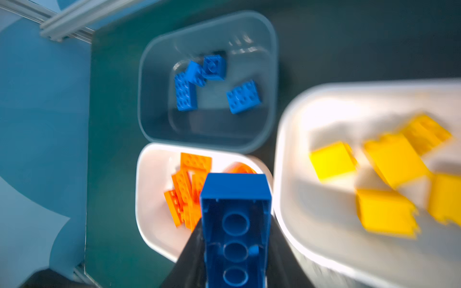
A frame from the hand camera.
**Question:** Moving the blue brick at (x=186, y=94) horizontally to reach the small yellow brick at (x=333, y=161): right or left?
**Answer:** right

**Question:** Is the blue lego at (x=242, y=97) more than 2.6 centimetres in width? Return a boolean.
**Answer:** True

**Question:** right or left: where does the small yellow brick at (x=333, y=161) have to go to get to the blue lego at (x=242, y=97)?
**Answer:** left

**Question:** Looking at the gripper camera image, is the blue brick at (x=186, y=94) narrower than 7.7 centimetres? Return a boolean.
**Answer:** True

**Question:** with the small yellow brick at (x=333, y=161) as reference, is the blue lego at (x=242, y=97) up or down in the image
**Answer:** up

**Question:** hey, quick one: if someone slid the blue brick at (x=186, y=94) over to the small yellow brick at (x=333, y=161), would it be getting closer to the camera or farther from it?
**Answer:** closer

